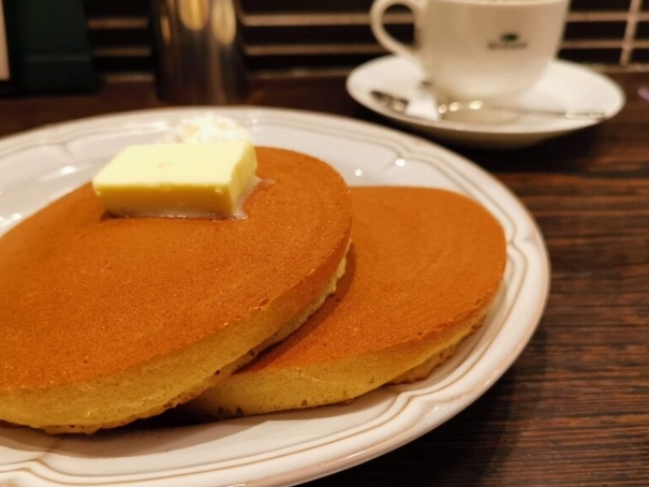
which is nearer, the silver teaspoon or the point at (x=235, y=328)
point at (x=235, y=328)
The golden brown pancake @ (x=134, y=303) to the silver teaspoon @ (x=482, y=107), how far? Give it in inches. Digits only.
9.4
Roughly how much farther back than the golden brown pancake @ (x=134, y=303) is the white coffee cup @ (x=480, y=31)? Give it in inches. Digits only.
5.4
Estimate, in the real 3D scene, the distance from the point at (x=235, y=328) to the white coffee cup @ (x=480, y=31). Give it in inches. Digits only.
8.5
